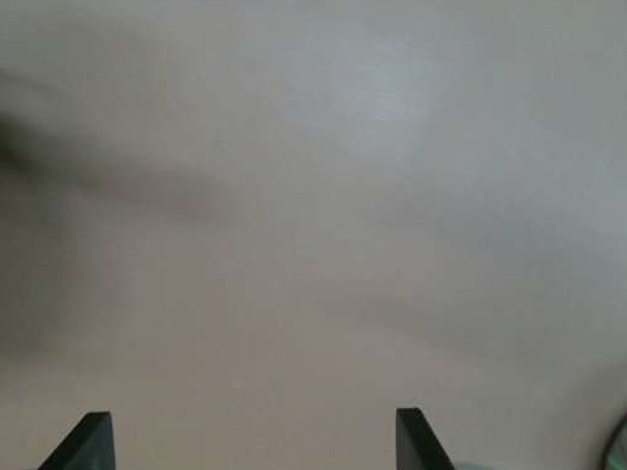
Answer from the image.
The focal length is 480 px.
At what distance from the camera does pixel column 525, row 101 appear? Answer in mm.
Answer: 412 millimeters
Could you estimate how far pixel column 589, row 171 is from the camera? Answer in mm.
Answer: 452 millimeters
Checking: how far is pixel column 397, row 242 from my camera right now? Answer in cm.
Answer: 43.3 centimeters
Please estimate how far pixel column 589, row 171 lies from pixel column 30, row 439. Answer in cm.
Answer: 56.9 centimeters
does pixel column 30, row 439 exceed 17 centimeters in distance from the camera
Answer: yes
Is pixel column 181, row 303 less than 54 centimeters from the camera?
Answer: yes
